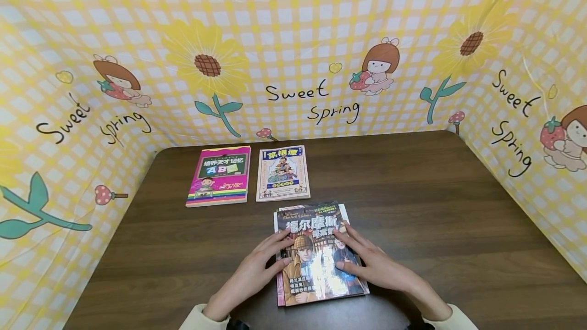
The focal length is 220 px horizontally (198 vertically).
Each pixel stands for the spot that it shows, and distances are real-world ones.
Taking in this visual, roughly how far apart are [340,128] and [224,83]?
0.377m

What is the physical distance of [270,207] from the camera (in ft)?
1.904

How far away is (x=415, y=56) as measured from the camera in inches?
21.50

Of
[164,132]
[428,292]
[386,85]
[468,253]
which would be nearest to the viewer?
[428,292]

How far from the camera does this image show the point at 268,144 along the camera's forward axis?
76.1 centimetres

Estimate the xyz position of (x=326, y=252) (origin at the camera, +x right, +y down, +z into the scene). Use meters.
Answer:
(0.048, 0.196, 0.451)

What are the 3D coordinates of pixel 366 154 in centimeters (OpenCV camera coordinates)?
(20.4, -4.0, 71.6)

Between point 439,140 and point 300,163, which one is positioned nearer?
point 300,163

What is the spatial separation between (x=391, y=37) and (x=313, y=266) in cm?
57.3

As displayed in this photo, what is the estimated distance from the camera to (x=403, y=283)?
363mm

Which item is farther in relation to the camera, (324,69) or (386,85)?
(386,85)

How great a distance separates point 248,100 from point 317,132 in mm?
252

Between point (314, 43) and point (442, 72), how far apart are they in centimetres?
36.1

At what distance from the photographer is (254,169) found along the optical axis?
668mm

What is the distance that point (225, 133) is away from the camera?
2.310 ft

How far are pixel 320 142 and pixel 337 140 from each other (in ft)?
0.189

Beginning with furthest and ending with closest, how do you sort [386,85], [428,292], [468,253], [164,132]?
[164,132] → [386,85] → [468,253] → [428,292]

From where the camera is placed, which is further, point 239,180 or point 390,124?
point 390,124

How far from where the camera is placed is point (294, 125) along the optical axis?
69.1 cm

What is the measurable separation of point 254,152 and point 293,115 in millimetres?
187

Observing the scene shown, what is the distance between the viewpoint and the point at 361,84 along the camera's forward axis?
601 mm

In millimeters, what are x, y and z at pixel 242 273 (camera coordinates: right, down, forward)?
(-102, 205, 382)

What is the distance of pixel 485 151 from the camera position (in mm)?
647
